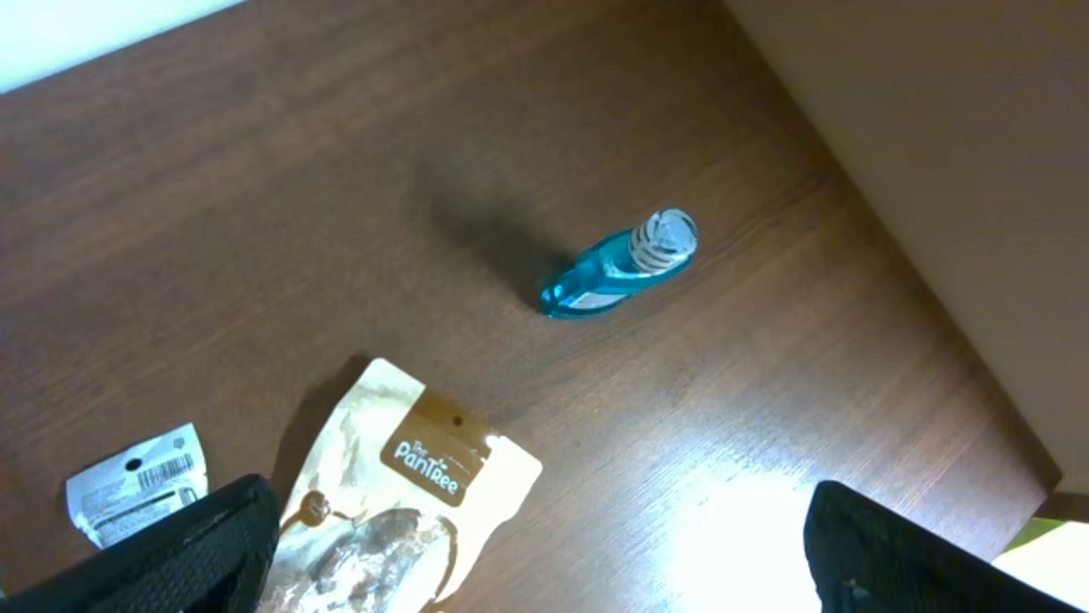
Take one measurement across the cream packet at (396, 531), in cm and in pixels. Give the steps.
Real span ≈ 13.7 cm
Edges: (301, 472), (464, 573)
Span in pixels = √((464 - 301)² + (573 - 472)²) = 192 px
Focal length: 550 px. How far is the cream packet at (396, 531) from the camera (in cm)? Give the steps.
Distance = focal length × real span / span in pixels = 550 × 13.7 / 192 = 39.2 cm
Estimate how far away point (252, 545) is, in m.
0.088
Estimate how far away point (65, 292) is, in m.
0.394
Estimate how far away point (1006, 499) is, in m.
0.539
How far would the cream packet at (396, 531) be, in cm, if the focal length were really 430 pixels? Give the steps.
Distance = focal length × real span / span in pixels = 430 × 13.7 / 192 = 30.7 cm
